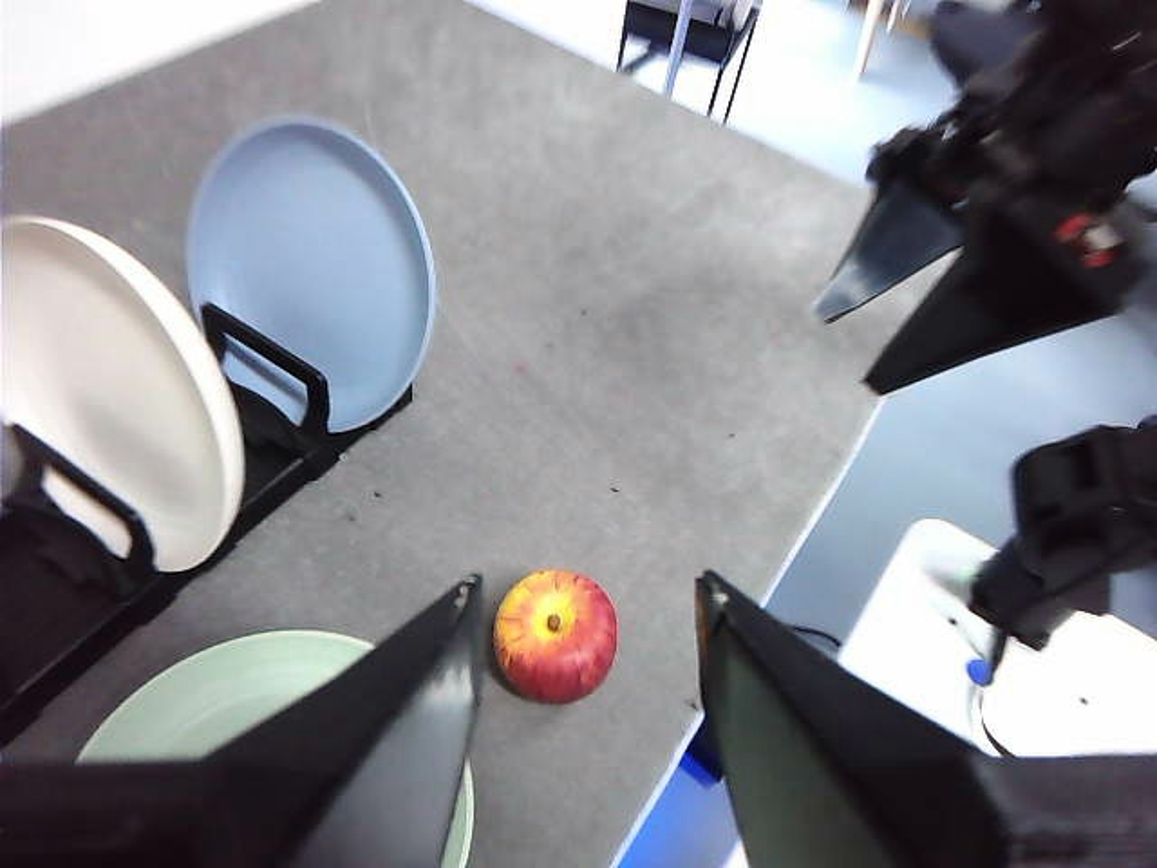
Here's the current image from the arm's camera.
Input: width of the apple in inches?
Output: About 2.6 in.
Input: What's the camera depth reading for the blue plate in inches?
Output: About 21.5 in.
